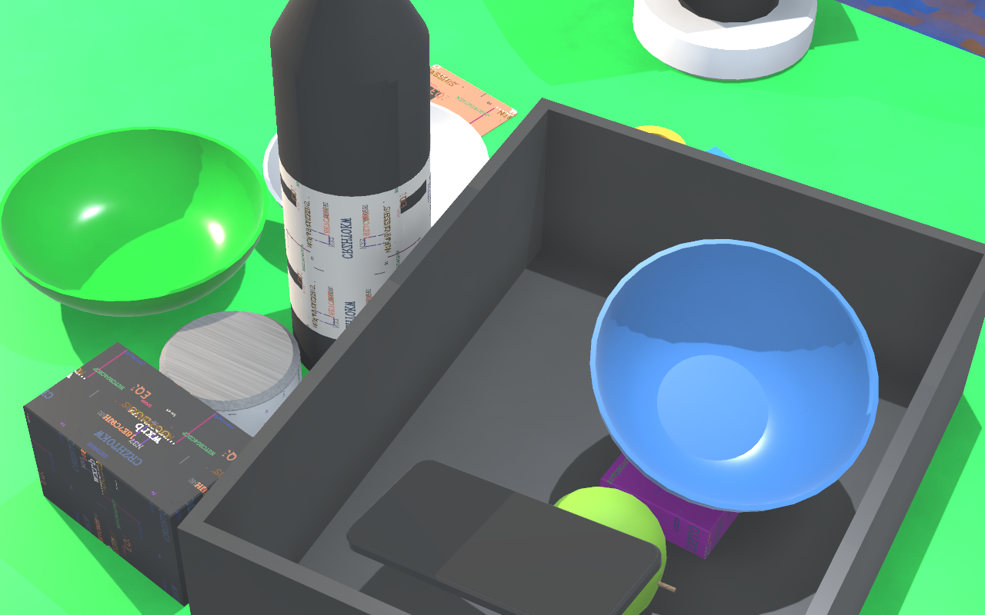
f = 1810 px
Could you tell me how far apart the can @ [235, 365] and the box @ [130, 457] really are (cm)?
Approx. 12.7cm
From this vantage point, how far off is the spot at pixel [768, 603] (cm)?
Approx. 100.9cm
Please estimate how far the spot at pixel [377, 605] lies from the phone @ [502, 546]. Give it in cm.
Approx. 9.7cm
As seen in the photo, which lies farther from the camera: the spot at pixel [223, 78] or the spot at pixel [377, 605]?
The spot at pixel [223, 78]
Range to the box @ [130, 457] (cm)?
Approx. 97.9cm
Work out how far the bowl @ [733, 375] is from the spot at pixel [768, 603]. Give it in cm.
Approx. 13.9cm
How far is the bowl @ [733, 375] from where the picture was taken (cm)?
Approx. 106.9cm
